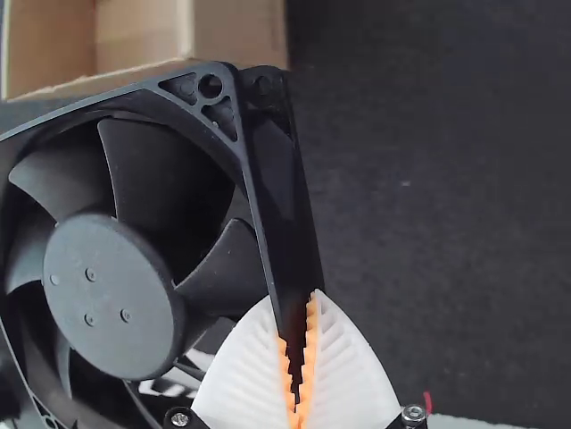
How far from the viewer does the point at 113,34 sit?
12.56 inches

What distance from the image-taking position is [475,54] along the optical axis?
21.8cm

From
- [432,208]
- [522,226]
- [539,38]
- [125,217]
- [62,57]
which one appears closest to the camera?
[125,217]

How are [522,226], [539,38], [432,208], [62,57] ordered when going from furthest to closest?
1. [62,57]
2. [432,208]
3. [522,226]
4. [539,38]

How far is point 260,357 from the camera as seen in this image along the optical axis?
0.12m

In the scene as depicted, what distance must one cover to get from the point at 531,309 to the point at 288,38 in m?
0.20

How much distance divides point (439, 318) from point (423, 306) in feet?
0.04

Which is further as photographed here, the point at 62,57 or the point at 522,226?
the point at 62,57

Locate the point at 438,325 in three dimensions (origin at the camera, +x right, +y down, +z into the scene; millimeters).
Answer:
(81, 56, 258)

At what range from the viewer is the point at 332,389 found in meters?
0.11

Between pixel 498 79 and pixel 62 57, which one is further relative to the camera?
pixel 62 57

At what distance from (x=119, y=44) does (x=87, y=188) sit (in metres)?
0.23

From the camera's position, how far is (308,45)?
0.848ft

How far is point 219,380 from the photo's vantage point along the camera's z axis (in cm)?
11.0

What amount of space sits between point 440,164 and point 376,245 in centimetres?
5.8

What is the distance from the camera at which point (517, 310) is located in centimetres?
23.5

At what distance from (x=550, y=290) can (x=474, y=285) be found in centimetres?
4.5

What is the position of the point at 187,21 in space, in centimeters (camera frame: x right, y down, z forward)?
(-4.2, -8.1, 17.8)

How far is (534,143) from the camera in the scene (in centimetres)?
21.5

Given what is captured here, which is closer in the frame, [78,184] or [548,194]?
[78,184]

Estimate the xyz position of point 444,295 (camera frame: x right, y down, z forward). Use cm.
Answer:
(8.3, 3.8, 25.4)

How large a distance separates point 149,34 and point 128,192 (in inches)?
8.53

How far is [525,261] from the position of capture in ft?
0.75
